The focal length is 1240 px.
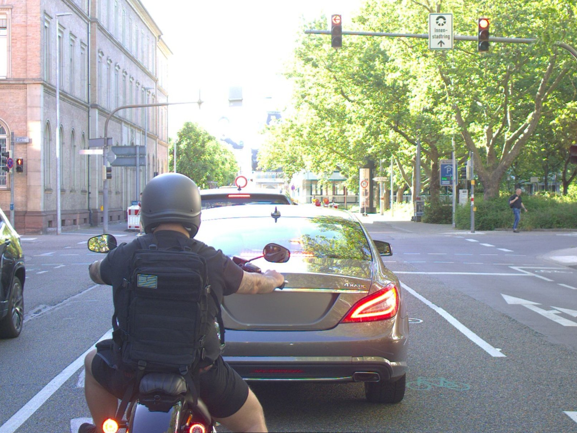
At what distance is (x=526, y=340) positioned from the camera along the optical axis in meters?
13.2

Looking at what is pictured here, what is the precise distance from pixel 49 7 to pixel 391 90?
1077 inches

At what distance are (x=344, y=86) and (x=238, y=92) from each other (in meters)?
24.1

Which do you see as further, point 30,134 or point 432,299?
point 30,134

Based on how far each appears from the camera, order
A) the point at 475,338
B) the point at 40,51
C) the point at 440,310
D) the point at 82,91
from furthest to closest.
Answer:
the point at 82,91 → the point at 40,51 → the point at 440,310 → the point at 475,338

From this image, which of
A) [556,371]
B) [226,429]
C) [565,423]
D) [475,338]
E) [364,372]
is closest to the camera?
[226,429]

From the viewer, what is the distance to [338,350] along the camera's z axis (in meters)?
7.85

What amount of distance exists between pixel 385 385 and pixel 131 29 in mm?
64651

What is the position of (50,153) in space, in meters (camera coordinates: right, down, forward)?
(-9.32, -2.43, 48.29)

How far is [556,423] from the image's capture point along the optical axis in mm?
8455

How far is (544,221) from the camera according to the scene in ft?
174

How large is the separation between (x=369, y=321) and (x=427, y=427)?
83 cm

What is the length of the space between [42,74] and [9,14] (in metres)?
2.71

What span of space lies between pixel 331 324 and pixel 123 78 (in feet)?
198

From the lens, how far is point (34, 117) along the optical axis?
48327 mm

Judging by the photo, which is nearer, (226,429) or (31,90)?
(226,429)

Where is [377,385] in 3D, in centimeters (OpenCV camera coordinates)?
(58, 109, 805)

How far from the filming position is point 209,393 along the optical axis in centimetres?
504

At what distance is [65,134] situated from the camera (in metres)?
51.4

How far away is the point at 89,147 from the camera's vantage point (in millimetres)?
57278

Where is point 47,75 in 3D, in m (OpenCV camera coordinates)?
(-9.41, -5.49, 48.23)

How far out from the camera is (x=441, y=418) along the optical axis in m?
8.61

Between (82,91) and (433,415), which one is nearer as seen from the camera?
(433,415)
